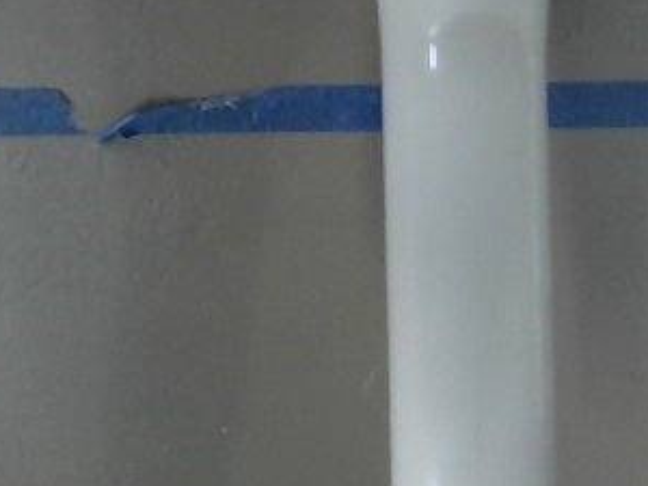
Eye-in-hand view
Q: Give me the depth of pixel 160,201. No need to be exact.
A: approx. 20 centimetres
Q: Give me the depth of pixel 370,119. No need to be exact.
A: approx. 20 centimetres
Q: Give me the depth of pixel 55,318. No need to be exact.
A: approx. 22 centimetres
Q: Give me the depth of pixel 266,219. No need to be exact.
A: approx. 21 centimetres
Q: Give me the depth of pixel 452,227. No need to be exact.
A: approx. 16 centimetres
